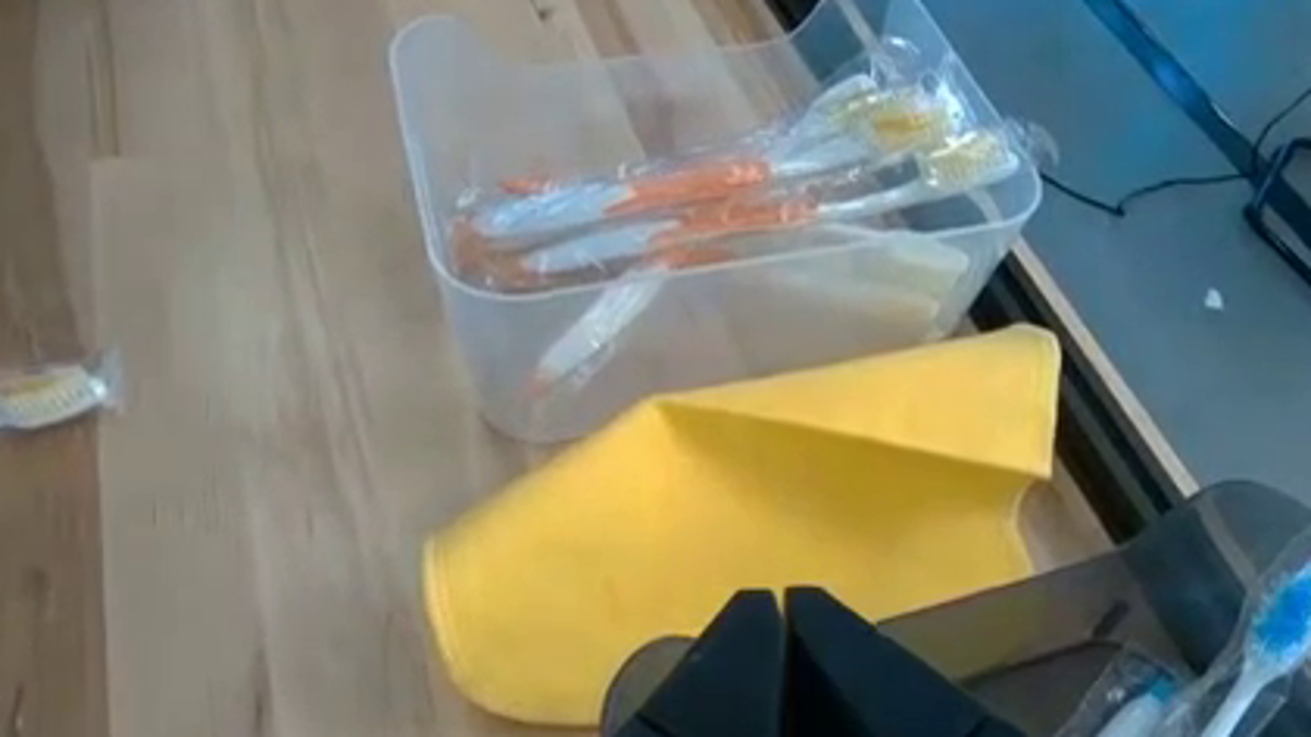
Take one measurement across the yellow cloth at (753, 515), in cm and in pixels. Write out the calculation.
Physical size ≈ 20.2 cm
Edge pixels: (435, 625), (1052, 413)
Size in the image = sqrt((1052 - 435)^2 + (625 - 413)^2) = 652 px
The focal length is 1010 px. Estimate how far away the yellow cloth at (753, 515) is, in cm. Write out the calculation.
Distance from the camera = focal length * physical size / size in the image = 1010 * 20.2 / 652 = 31.3 cm
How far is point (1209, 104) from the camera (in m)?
2.060
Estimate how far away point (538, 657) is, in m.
0.289
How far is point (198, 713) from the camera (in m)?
0.287
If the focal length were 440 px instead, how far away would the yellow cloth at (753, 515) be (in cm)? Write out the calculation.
Distance from the camera = focal length * physical size / size in the image = 440 * 20.2 / 652 = 13.6 cm
